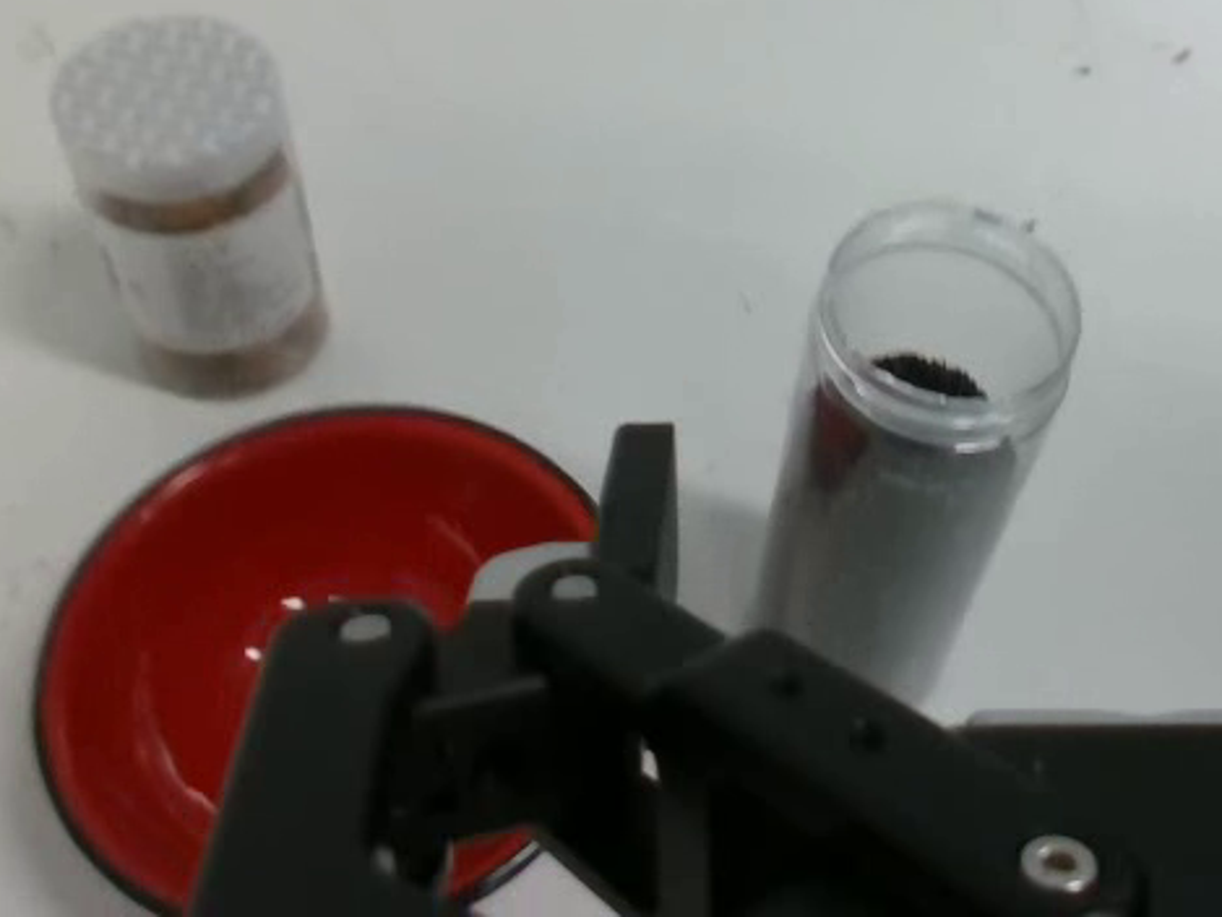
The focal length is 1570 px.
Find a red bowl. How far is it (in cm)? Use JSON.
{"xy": [345, 501], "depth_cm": 47.7}
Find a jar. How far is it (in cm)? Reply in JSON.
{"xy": [168, 108], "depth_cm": 46.1}
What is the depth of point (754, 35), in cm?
67.7
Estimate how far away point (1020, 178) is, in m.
0.640
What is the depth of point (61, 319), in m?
0.552
